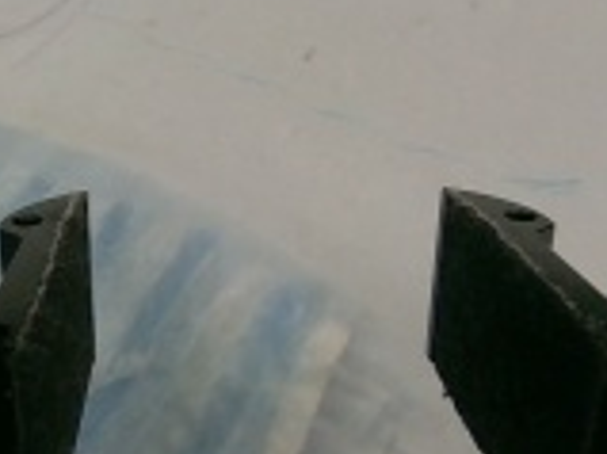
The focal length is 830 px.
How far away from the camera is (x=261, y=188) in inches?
6.70

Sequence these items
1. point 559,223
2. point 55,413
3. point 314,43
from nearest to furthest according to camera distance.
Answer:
point 55,413 → point 559,223 → point 314,43

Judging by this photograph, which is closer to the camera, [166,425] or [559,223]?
[166,425]

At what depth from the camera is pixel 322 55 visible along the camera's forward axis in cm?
18.9

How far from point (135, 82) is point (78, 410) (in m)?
0.10

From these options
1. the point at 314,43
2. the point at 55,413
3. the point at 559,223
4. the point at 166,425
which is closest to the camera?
the point at 55,413

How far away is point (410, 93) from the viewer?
0.18 meters

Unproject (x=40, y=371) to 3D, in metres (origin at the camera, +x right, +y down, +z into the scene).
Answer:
(-0.025, 0.014, 0.076)

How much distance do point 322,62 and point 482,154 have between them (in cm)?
4.0

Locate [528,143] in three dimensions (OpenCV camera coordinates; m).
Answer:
(0.045, -0.017, 0.179)

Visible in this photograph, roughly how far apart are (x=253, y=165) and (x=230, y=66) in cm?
2.8

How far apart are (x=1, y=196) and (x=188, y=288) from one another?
0.148 feet

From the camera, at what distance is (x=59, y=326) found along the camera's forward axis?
0.281 feet

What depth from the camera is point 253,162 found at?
17.3 cm

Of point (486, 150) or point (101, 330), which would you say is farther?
point (486, 150)

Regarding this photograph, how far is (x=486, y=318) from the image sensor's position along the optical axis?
94 millimetres

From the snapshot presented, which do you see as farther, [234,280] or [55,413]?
[234,280]

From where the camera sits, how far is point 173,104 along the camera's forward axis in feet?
0.59

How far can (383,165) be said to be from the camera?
17.4 cm

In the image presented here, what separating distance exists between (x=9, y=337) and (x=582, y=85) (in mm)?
150

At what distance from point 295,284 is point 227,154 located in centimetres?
3.3

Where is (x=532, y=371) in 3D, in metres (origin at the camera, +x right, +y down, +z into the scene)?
(0.022, 0.014, 0.084)

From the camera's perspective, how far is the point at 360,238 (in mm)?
165
